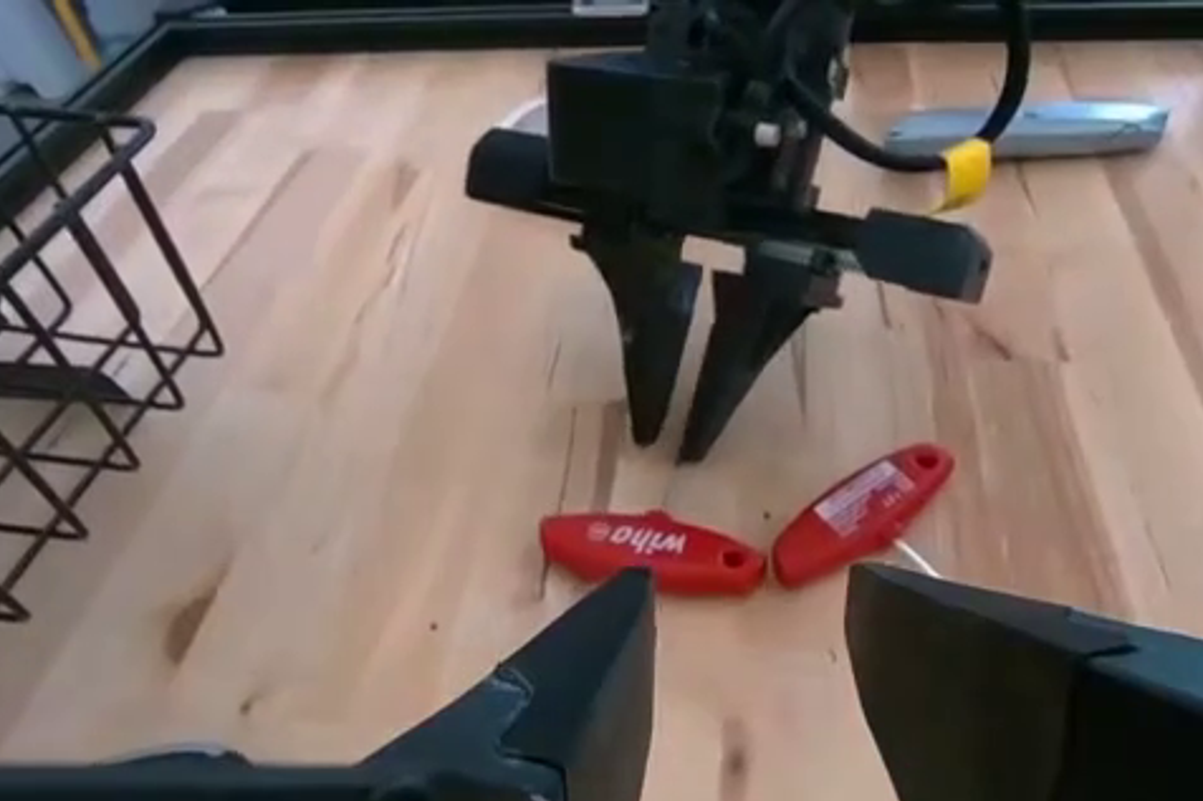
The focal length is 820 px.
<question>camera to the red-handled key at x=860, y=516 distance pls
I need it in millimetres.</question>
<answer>272 millimetres from the camera.</answer>
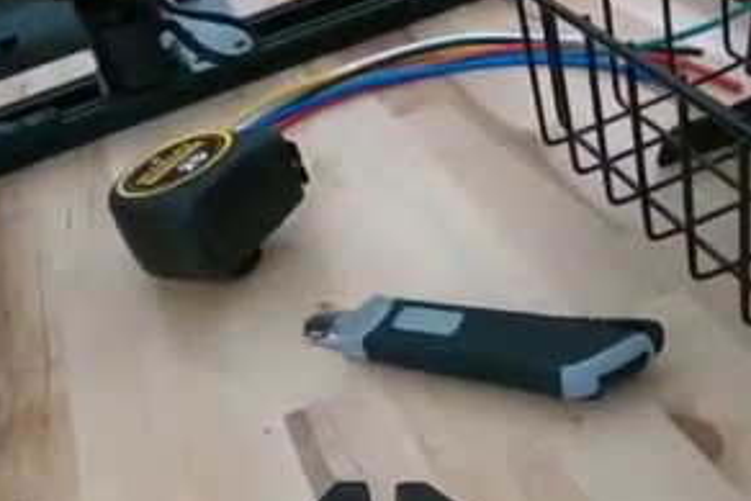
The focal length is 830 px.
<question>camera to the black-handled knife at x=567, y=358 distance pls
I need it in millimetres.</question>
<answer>308 millimetres from the camera.</answer>
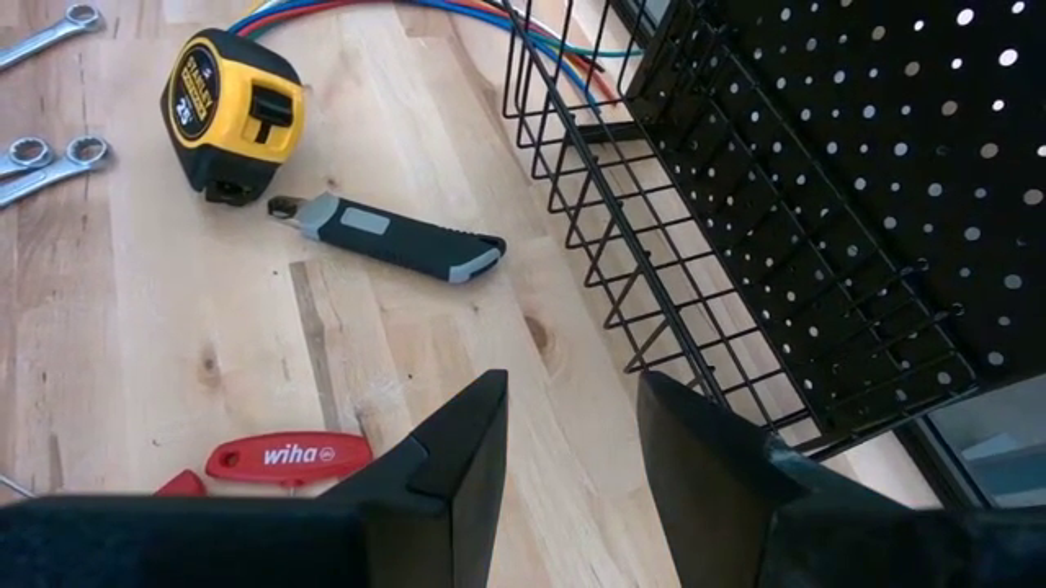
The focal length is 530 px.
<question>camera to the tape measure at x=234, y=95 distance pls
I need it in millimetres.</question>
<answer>285 millimetres from the camera.</answer>
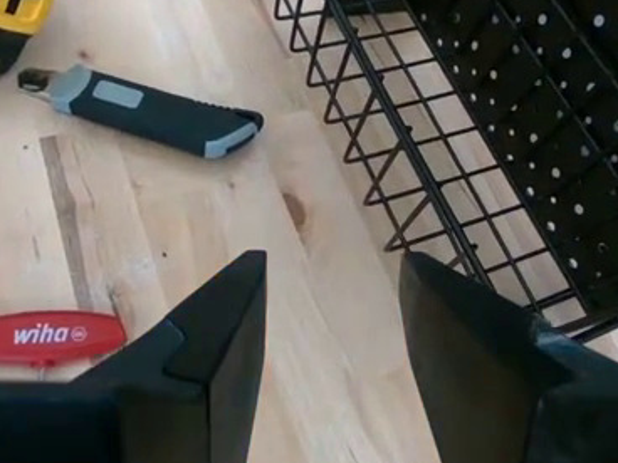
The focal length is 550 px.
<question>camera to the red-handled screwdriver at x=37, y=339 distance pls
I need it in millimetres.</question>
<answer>258 millimetres from the camera.</answer>
